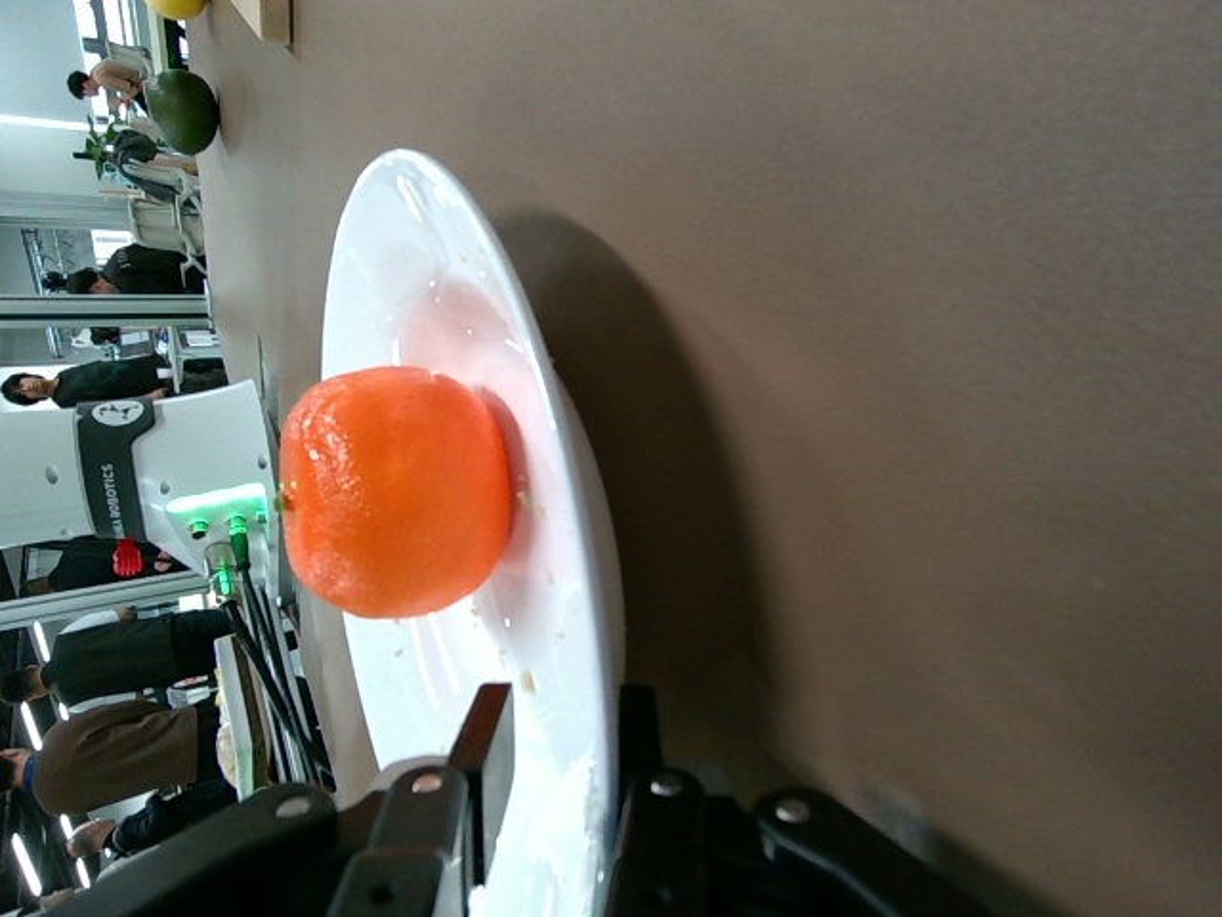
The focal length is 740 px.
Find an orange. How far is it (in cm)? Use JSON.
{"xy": [396, 501], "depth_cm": 17.4}
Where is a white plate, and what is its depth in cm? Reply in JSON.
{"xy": [422, 287], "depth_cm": 21.0}
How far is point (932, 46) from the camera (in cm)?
9.2
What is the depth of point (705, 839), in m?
0.103
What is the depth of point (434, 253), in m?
0.195
